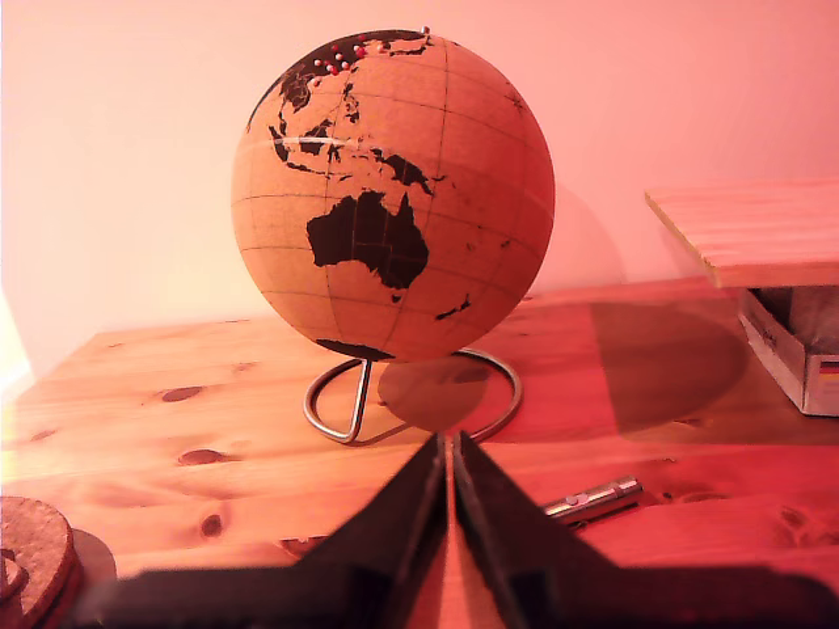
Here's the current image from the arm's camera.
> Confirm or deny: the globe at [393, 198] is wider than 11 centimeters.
yep
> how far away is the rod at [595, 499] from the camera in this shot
approx. 37.7 centimeters
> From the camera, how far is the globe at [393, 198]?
approx. 36.8 centimeters
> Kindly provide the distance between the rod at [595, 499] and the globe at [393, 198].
approx. 22.9 centimeters
